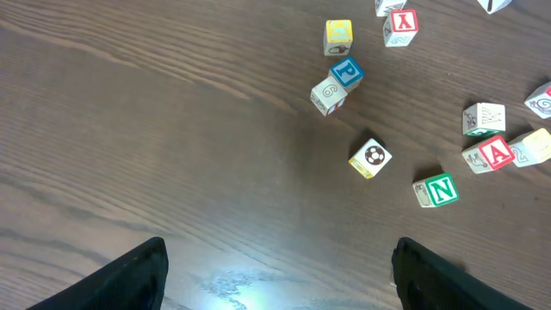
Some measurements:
- camera range to the surface at <458, 106>: 340 millimeters.
- distance camera to the surface at <295, 208>: 323 millimeters.
- camera-to-surface at <514, 35> distance: 357 millimeters.
- distance camera to the surface at <161, 148>: 344 millimeters.
- line length the surface at <353, 101> to the surface at <161, 148>: 244 millimeters.
- sensor-to-surface at <353, 101> distance: 347 millimeters.
- the surface at <238, 161> depth estimate: 337 millimeters.
- depth to the surface at <268, 109>: 349 millimeters.
